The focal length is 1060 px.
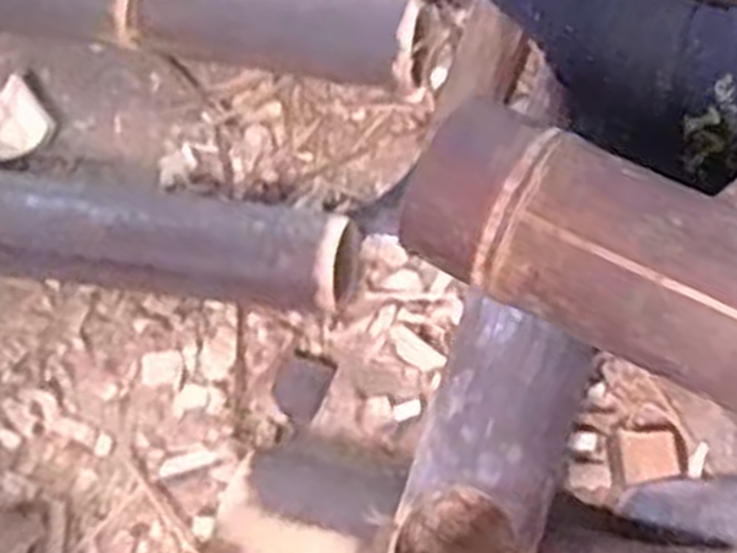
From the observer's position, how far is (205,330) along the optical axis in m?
0.702

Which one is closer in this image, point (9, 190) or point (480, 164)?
point (480, 164)

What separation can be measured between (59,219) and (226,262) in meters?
0.107

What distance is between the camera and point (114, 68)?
79.5 centimetres

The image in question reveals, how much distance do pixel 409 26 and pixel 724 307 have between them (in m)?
0.406

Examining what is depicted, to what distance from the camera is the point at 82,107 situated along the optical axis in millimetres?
789

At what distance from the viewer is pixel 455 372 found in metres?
0.566

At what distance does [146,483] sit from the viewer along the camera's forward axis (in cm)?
67.5

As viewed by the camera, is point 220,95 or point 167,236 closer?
point 167,236

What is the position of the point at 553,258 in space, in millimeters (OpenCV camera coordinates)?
(67, -6, 373)

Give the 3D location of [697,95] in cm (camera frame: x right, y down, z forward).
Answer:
(17.1, -9.4, 53.1)

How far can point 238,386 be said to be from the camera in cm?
68.5

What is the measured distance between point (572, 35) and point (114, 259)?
306 mm

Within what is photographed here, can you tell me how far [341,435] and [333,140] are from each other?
0.210 m

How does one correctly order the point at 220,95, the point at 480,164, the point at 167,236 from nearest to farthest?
1. the point at 480,164
2. the point at 167,236
3. the point at 220,95

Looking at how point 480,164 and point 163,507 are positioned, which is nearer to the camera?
point 480,164

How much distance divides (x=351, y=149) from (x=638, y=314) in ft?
1.336

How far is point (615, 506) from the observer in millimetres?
614

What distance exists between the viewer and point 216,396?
68.4 cm

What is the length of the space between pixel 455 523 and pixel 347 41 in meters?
0.336

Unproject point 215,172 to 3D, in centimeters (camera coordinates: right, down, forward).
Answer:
(-10.2, -7.1, 74.6)

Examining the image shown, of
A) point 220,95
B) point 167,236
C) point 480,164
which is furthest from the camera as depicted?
point 220,95

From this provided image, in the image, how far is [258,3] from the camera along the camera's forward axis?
0.729 m
